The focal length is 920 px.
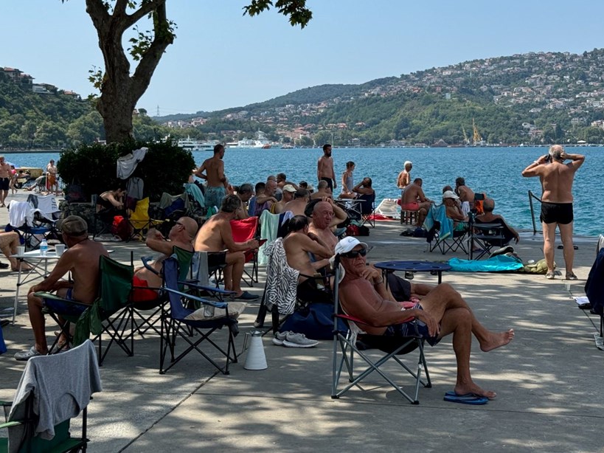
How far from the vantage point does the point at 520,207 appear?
47.2 meters

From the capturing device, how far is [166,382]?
6.66 meters

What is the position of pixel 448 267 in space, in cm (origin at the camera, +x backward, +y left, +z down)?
(-845, -134, 38)

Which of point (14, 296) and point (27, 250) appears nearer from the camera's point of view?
point (14, 296)

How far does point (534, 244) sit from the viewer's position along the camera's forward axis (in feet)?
54.3

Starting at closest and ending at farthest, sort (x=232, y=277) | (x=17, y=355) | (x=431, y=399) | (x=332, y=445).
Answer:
(x=332, y=445) < (x=431, y=399) < (x=17, y=355) < (x=232, y=277)

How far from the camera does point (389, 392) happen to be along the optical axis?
21.1 ft

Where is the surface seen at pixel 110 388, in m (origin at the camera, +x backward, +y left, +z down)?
(-6.47, 1.33, 1.13)

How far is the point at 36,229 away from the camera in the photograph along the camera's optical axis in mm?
13014

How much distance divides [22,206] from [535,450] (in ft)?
32.8

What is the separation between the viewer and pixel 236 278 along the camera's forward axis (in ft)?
33.2

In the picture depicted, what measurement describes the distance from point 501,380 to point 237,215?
4.94 m

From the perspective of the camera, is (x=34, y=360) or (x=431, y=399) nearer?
(x=34, y=360)

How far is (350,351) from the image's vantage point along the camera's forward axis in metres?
6.93

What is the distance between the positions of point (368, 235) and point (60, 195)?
17.5 meters

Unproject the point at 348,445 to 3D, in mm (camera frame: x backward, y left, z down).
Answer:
(-5241, -264, 1244)

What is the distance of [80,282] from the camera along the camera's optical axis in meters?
7.10

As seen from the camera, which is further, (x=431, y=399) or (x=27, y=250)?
(x=27, y=250)

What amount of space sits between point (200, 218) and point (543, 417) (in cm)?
1159

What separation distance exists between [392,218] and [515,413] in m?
17.4

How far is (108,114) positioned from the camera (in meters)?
18.4

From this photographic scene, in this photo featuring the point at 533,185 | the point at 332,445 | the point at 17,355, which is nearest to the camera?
the point at 332,445

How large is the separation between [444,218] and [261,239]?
4.50 metres
